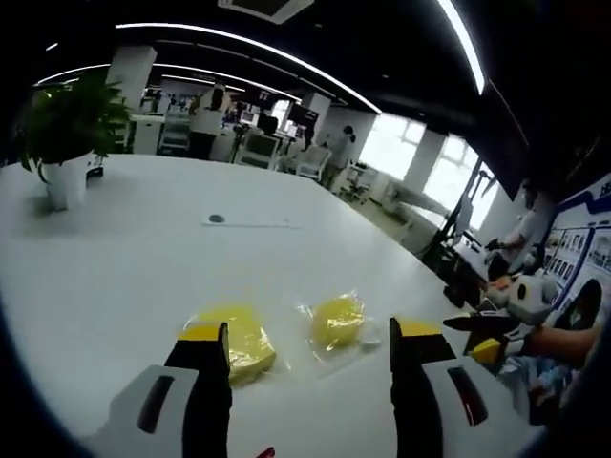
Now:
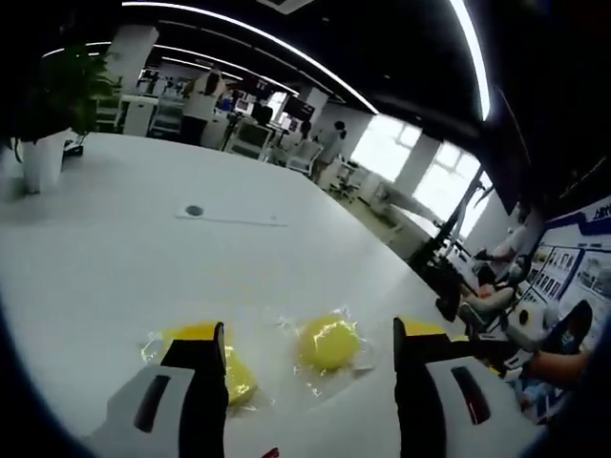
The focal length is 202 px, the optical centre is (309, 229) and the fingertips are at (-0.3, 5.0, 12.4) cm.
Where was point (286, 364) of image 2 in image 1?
[301, 338]
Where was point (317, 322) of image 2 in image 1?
[328, 305]
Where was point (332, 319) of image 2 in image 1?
[342, 303]
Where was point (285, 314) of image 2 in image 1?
[300, 300]
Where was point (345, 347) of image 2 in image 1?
[352, 324]
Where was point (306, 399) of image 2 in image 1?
[319, 369]
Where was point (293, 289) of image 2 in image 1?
[307, 280]
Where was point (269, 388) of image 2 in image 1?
[286, 357]
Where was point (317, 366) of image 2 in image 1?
[328, 342]
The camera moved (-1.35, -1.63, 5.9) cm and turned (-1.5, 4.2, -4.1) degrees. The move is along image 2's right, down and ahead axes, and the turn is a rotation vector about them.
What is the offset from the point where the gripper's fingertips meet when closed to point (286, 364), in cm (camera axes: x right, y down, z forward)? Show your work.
Same point in image 1: (301, 338)
Lens distortion: too large to triangulate
Depth ≈ 21.6 cm
Right of the camera ≈ -2.8 cm
Down from the camera ≈ 17.3 cm
Offset = (right, down, depth) − fingertips = (-2.8, 17.3, 21.6) − (-0.3, 5.0, 12.4) = (-2.5, 12.3, 9.2) cm
Would the fingertips close on that exact spot? no
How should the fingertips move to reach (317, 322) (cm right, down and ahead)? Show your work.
Same point in image 1: (328, 305)
Lens distortion: too large to triangulate
Depth ≈ 25.5 cm
Right of the camera ≈ 1.1 cm
Down from the camera ≈ 12.6 cm
Offset = (right, down, depth) − fingertips = (1.1, 12.6, 25.5) − (-0.3, 5.0, 12.4) = (1.4, 7.6, 13.1) cm
Would the fingertips close on that exact spot? no
